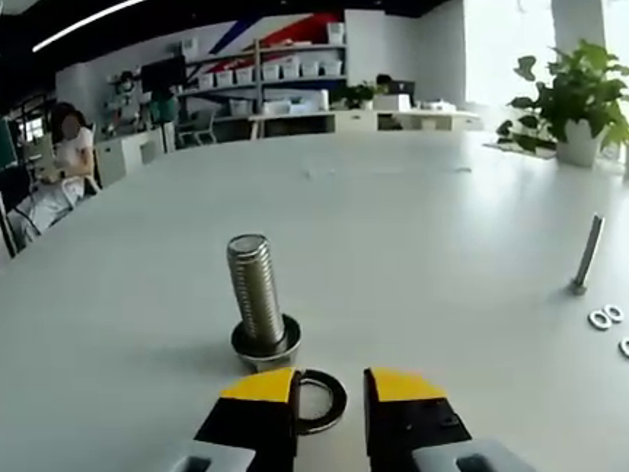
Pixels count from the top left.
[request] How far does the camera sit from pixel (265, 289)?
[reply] I'd say 127 millimeters.
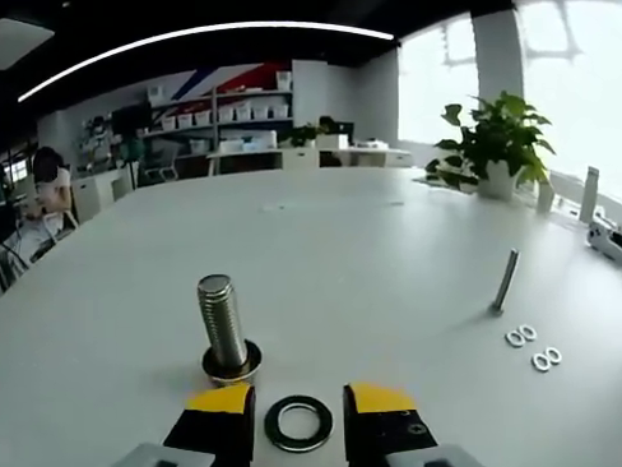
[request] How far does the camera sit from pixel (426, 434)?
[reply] I'd say 61 millimeters.
